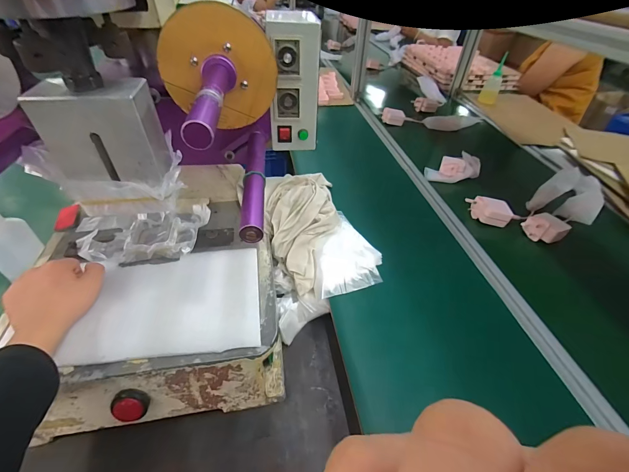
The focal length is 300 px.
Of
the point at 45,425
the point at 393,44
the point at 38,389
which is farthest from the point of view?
the point at 393,44

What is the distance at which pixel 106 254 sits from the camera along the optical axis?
1.685 feet

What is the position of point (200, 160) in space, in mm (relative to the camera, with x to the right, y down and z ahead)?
(-198, -131, 527)

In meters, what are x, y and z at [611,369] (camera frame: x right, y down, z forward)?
(0.969, 0.436, 0.986)

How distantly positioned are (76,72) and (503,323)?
703 mm

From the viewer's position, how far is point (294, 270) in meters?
0.564

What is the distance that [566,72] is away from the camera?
1.341 m

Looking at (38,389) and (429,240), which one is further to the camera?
(429,240)

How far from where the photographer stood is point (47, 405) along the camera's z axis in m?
0.356

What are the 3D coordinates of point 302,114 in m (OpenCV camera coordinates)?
(-0.021, -0.209, 0.522)

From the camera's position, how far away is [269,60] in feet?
1.283

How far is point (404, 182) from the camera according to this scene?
0.790 m

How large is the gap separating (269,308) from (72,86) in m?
0.375

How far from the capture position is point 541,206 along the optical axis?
72.5 centimetres

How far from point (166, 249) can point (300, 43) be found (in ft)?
1.287

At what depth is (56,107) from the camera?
13.78 inches

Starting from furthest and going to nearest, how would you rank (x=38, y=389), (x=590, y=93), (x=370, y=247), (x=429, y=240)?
(x=590, y=93)
(x=429, y=240)
(x=370, y=247)
(x=38, y=389)

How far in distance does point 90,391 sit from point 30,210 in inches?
48.04

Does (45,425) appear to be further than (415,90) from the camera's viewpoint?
No

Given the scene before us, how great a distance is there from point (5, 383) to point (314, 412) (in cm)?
36.8

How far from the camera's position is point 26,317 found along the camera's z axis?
0.387m

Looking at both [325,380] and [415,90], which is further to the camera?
[415,90]

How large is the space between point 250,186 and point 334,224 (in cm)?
25.6
